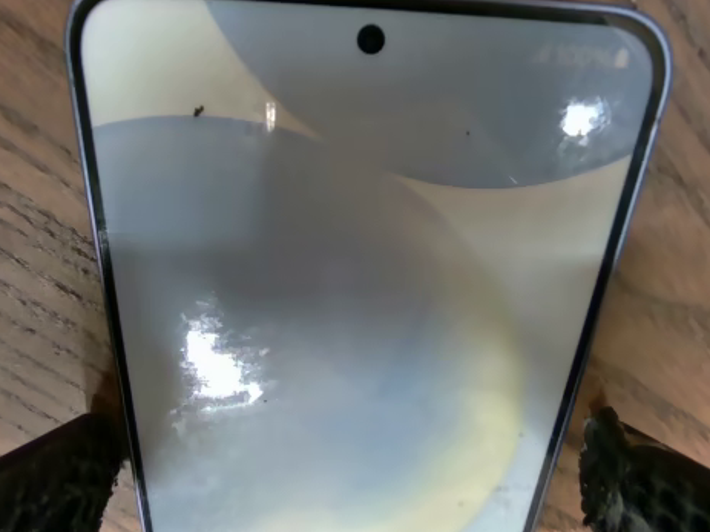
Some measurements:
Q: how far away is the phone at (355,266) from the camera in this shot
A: I'd say 73 millimeters.
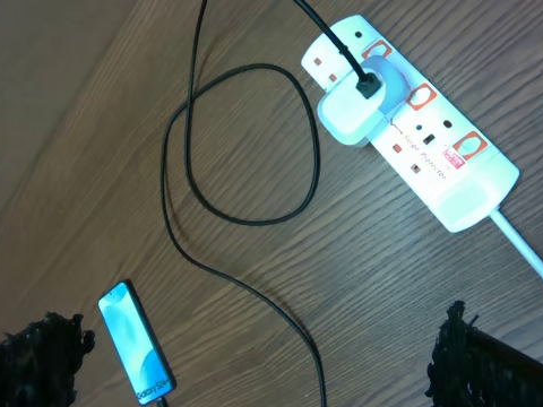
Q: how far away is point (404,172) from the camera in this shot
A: I'd say 302 millimeters.
